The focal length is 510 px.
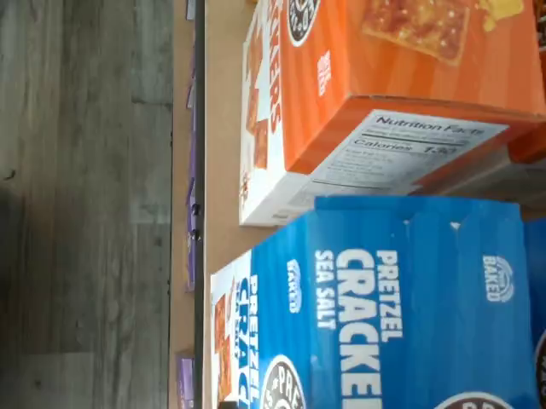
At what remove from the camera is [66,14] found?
3.590 ft

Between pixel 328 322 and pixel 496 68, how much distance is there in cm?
10.0

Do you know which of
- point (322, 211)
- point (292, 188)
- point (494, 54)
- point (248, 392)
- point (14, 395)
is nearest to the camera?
point (322, 211)

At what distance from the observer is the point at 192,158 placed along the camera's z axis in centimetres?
82.7

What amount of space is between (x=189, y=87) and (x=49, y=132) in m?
0.30

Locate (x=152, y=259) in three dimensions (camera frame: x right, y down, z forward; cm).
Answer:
(-25.4, 9.1, 102.2)

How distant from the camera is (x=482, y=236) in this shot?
151 mm

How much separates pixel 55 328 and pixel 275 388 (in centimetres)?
90.1

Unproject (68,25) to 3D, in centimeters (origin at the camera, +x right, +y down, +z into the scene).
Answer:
(-44.5, -39.5, 108.9)

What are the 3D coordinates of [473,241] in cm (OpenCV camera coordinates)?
(5.6, 0.8, 14.9)

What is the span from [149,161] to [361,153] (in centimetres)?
91.8

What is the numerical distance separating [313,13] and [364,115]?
51mm

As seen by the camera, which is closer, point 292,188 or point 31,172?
point 292,188

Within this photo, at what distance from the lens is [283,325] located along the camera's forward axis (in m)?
0.16

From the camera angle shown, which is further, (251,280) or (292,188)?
(292,188)

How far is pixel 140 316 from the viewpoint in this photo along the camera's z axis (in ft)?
3.25

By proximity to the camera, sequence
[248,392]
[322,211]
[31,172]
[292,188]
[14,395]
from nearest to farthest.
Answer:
[322,211], [248,392], [292,188], [14,395], [31,172]

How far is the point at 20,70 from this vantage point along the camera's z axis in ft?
3.43

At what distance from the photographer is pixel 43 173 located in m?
1.01

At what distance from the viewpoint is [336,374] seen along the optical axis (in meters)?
0.13

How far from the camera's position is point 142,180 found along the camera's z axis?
1053 millimetres

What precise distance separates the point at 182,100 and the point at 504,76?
93.3cm

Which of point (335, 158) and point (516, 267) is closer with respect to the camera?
point (516, 267)
